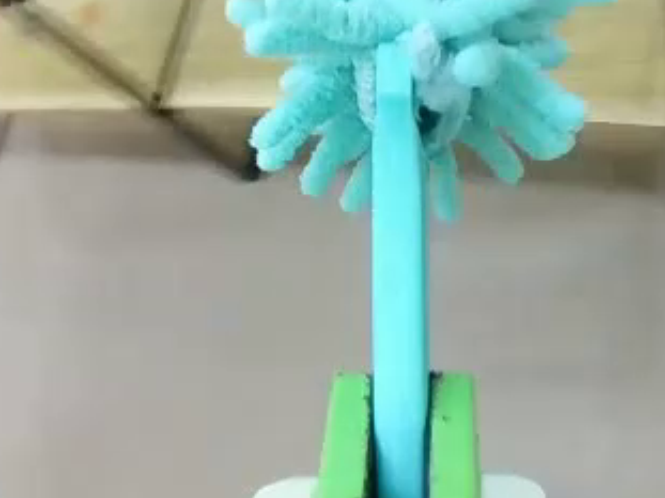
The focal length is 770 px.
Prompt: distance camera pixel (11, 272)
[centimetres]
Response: 85.4 centimetres

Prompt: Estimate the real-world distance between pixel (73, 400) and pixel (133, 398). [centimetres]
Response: 8.0 centimetres

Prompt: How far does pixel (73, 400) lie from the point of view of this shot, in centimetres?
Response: 76.7 centimetres

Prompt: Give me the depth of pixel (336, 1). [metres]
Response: 0.159 metres

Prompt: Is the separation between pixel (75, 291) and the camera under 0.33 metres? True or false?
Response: False

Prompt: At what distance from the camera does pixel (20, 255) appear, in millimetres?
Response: 856 millimetres

